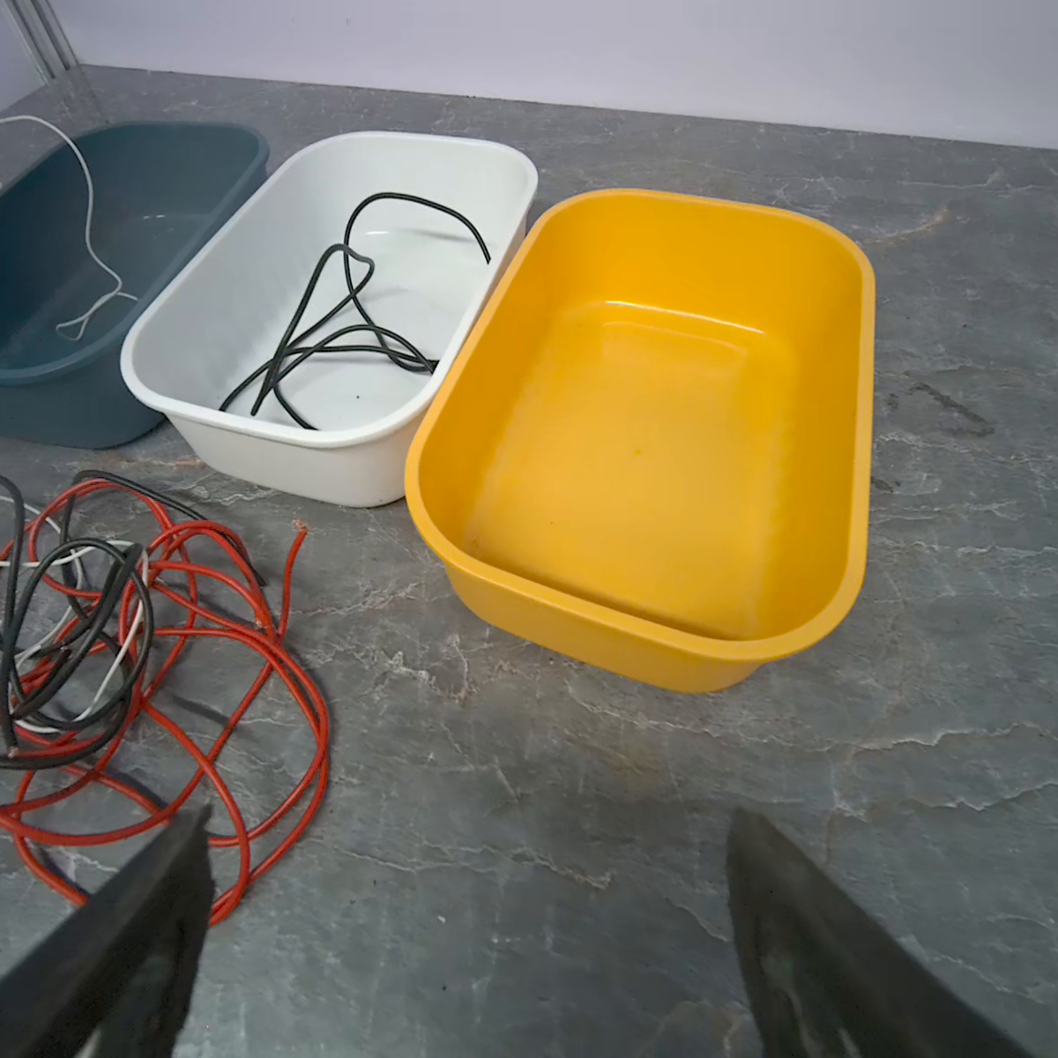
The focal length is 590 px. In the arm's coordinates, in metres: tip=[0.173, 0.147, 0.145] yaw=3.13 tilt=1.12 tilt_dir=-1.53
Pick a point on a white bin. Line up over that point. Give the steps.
White bin: at (309, 468)
Going straight down, the gripper lands at: (500, 923)
Gap right in the image ≈ -0.078 m
Gap up in the image ≈ 0.159 m
Image right, in the arm's axes = (cos(yaw), sin(yaw)) = (cos(3.13), sin(3.13)) = (-1.000, 0.012)
Image up, in the arm's axes = (-sin(yaw), cos(yaw)) = (-0.012, -1.000)
Move = gap right × image right + gap up × image up = -0.078 × (-1.000, 0.012) + 0.159 × (-0.012, -1.000) = (0.076, -0.160) m
Target = tip + move = (0.173, 0.147) + (0.076, -0.160) = (0.249, -0.013) m
Distance to move = √(0.076² + (-0.160)²) = 0.177 m
Lined up before the move (within 0.02 m)? 0.177 ≥ 0.02, so no
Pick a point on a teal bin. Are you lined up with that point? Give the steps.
Teal bin: at (24, 404)
Going straight down, the gripper lands at: (500, 923)
Gap right in the image ≈ -0.228 m
Gap up in the image ≈ 0.203 m
Image right, in the arm's axes = (cos(yaw), sin(yaw)) = (cos(3.13), sin(3.13)) = (-1.000, 0.012)
Image up, in the arm's axes = (-sin(yaw), cos(yaw)) = (-0.012, -1.000)
Move = gap right × image right + gap up × image up = -0.228 × (-1.000, 0.012) + 0.203 × (-0.012, -1.000) = (0.226, -0.206) m
Target = tip + move = (0.173, 0.147) + (0.226, -0.206) = (0.399, -0.059) m
Distance to move = √(0.226² + (-0.206)²) = 0.306 m
Lined up (within 0.02 m)? 0.306 ≥ 0.02, so no
